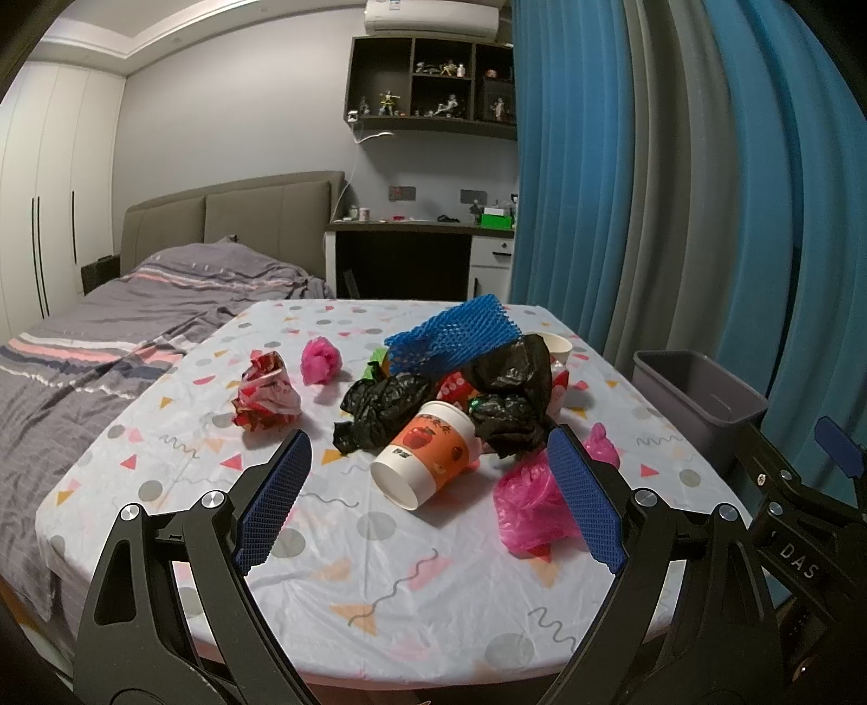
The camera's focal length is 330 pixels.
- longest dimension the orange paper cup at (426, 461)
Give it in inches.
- 3.9 inches
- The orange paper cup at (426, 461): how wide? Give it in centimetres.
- 5.9 centimetres
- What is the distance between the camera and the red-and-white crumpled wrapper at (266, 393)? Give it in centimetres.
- 31.8 centimetres
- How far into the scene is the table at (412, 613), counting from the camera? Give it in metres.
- 0.165 metres
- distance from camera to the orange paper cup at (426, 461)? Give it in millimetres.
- 248 millimetres
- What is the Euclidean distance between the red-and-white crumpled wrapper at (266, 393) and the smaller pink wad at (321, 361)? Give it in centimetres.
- 10.3 centimetres
